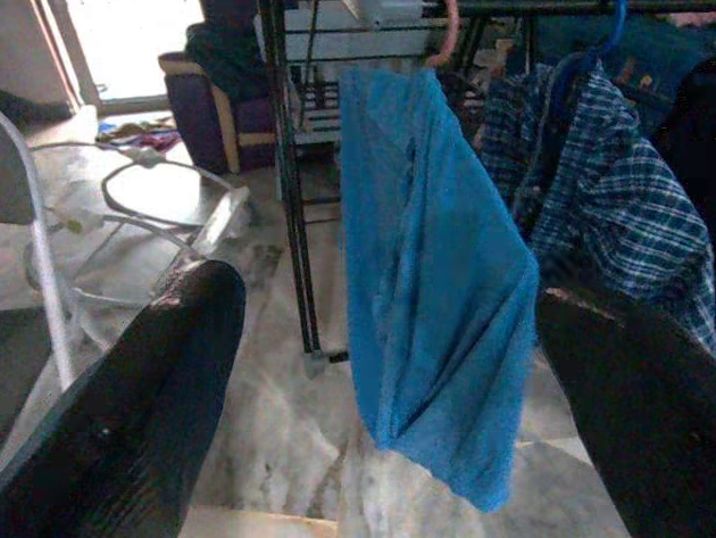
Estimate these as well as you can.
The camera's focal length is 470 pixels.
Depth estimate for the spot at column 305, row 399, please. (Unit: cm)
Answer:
Somewhere near 105.1 cm.
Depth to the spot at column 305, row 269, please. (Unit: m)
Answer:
Its depth is about 1.033 m.
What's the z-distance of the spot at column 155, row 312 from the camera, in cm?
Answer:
The spot at column 155, row 312 sits about 7.6 cm away.
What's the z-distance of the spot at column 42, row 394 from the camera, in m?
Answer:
Roughly 0.609 m from the viewpoint.
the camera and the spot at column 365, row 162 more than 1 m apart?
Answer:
no
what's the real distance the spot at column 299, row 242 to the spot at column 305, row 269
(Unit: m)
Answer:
I get 0.060 m.
